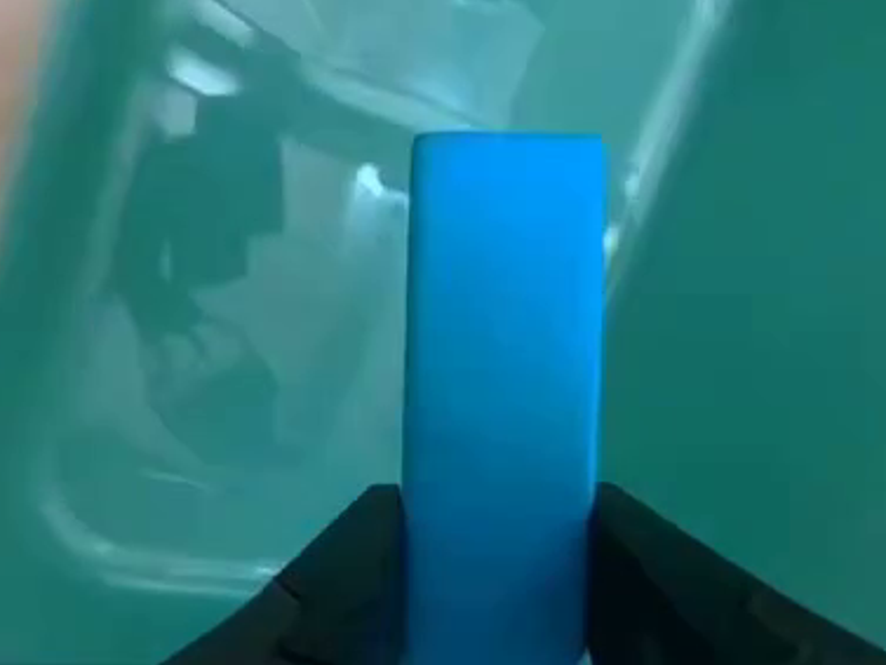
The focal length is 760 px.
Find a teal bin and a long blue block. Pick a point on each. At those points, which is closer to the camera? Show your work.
Teal bin: at (875, 121), depth ≈ 18.5 cm
Long blue block: at (511, 189), depth ≈ 9.5 cm
Compare the depths: 9.5 < 18.5
Closer: long blue block
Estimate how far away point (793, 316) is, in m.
0.19
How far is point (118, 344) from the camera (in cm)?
18.9
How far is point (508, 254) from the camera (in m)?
0.10
